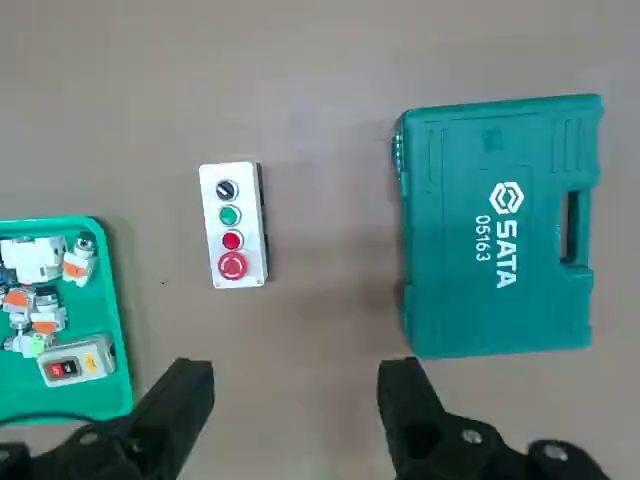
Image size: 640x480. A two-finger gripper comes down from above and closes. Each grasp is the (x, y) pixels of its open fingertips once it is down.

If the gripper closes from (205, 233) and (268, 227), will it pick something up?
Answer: Yes

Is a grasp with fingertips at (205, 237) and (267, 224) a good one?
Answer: Yes

